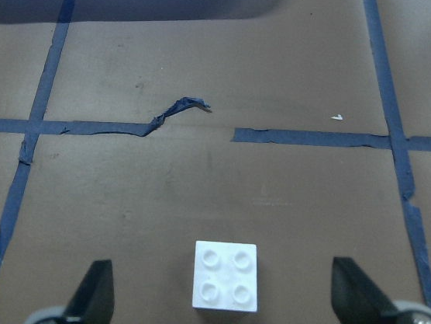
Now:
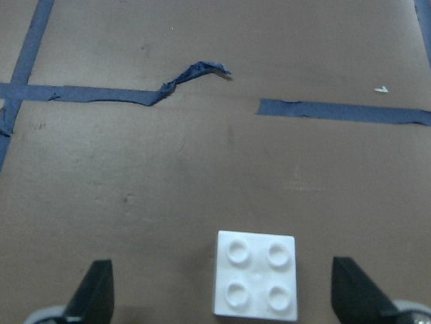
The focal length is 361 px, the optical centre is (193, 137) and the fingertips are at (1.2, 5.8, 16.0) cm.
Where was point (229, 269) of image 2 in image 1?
[204, 271]
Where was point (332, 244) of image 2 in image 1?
[291, 249]
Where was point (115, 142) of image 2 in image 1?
[115, 168]
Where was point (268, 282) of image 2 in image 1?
[234, 281]
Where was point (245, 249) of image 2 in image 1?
[216, 255]
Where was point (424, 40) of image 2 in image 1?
[376, 72]
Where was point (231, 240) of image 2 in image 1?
[205, 248]
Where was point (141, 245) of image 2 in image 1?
[137, 253]
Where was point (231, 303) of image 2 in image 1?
[205, 298]
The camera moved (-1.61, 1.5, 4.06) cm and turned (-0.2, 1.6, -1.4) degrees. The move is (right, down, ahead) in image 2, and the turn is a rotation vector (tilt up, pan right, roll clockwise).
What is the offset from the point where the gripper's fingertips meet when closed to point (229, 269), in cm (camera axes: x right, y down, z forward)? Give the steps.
Same point in image 1: (204, 271)
Lens distortion: small
Corrected for the turn = (204, 271) rotated by (0.2, -1.6, 1.4) degrees = (191, 270)
Disparity in x = 191 - 229 = -38 px
Pixels from centre = 191 - 193 = -2 px
Depth = (focal length × move right - pixels from centre × move ahead) / disparity = (361 × (-1.61) - (-2) × 4.06) / (-38) = (-581.21 - (-8.12)) / (-38) = -573.09 / (-38) = 15.1 cm
Right of the camera = (x - centre x) × depth / focal length = (229 - 193) × 15.1 / 361 = 1.5 cm
Down from the camera = (y - centre y) × depth / focal length = (269 - 137) × 15.1 / 361 = 5.5 cm
From the fingertips = (right, down, depth) - fingertips = (1.5, 5.5, 15.1) - (1.2, 5.8, 16.0) = (0.3, -0.3, -0.9) cm
Between the fingers? yes
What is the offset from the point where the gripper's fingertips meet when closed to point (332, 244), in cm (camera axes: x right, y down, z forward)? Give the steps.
Same point in image 1: (291, 249)
Lens distortion: small
Corrected for the turn = (291, 249) rotated by (0.2, -1.6, 1.4) degrees = (277, 249)
Disparity in x = 277 - 332 = -55 px
Pixels from centre = 277 - 193 = 84 px
Depth = (focal length × move right - pixels from centre × move ahead) / disparity = (361 × (-1.61) - 84 × 4.06) / (-55) = (-581.21 - 341.04) / (-55) = -922.25 / (-55) = 16.8 cm
Right of the camera = (x - centre x) × depth / focal length = (332 - 193) × 16.8 / 361 = 6.5 cm
Down from the camera = (y - centre y) × depth / focal length = (244 - 137) × 16.8 / 361 = 5.0 cm
From the fingertips = (right, down, depth) - fingertips = (6.5, 5.0, 16.8) - (1.2, 5.8, 16.0) = (5.3, -0.8, 0.8) cm
Between the fingers? no
